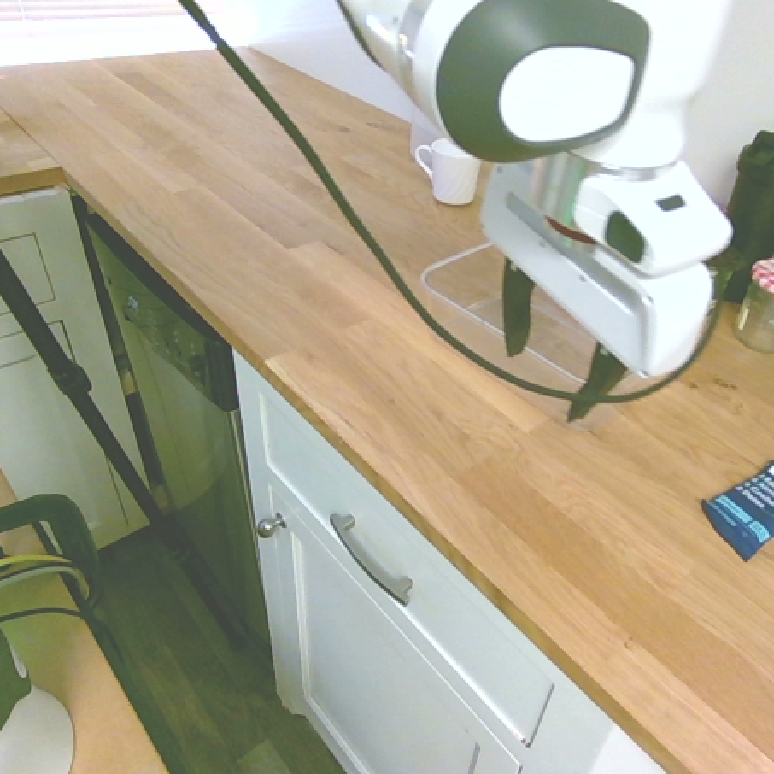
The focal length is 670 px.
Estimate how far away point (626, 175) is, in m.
0.386
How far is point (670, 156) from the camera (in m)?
0.388
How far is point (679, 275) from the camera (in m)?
0.399
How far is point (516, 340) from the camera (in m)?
0.573
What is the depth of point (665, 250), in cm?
37.6
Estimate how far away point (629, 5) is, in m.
0.312
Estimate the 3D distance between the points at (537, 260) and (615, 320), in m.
0.084
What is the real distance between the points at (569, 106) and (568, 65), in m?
0.020
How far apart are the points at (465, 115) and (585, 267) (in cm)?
16.9
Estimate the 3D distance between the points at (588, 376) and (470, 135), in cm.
22.8
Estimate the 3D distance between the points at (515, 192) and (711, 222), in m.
0.151
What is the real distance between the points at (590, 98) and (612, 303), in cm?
15.2
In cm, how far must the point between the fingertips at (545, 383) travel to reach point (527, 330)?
4.8
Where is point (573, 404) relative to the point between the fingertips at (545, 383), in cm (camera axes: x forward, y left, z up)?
-4.4, -1.5, -1.5
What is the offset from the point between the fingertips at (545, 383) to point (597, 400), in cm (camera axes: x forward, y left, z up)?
-4.6, -3.4, -1.2
